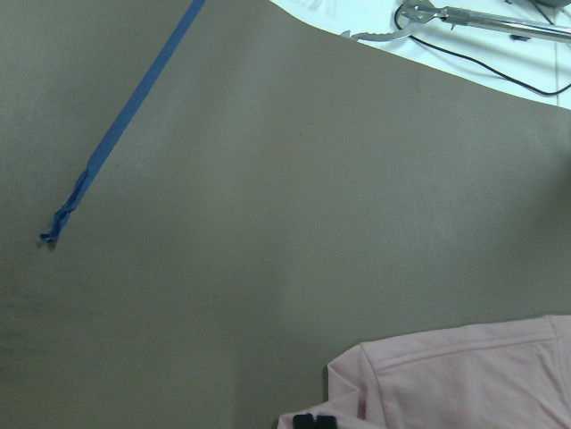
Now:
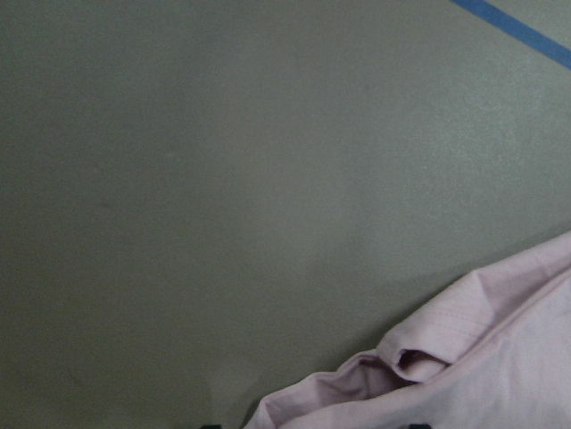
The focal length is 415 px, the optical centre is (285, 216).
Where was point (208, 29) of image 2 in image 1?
out of view
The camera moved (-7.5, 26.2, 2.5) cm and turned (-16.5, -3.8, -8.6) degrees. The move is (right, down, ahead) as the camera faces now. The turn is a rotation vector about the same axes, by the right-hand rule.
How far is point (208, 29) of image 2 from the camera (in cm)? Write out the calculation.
In image 1: out of view, so can't triangulate
Depth ≈ 18.7 cm
